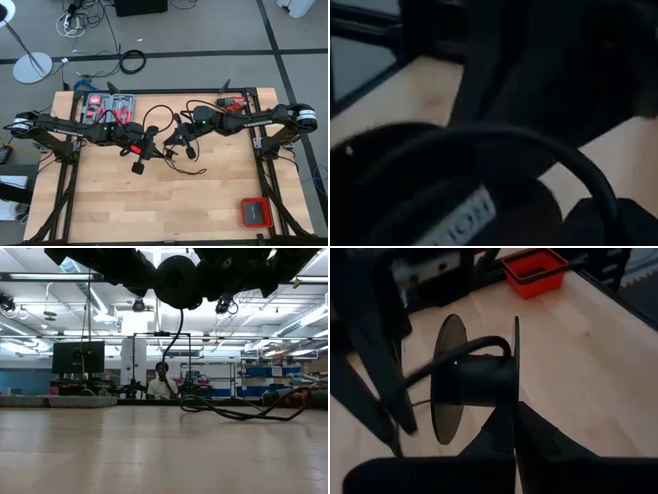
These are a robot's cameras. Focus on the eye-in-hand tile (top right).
Is it the point at <330, 140> or the point at <443, 82> that's closer to the camera?
the point at <330, 140>
I'd like the distance from the camera to the point at <657, 54>. Spell it out.
one hundred twenty-eight millimetres
Could you estimate how far the point at <533, 101> is from the camera? Spell it out.
one hundred thirty-three millimetres
What depth does the camera see the point at <654, 128> at? Spell it out.
four hundred eighty-seven millimetres
What's the 3D distance the point at <657, 54> to the point at <533, 101>? Spell it out.
forty millimetres
Depth of the point at <524, 159> from the viewer? Spell it out.
one hundred thirty-one millimetres
What's the distance to the point at <548, 117> from the camera position? Spell it out.
one hundred thirty-five millimetres
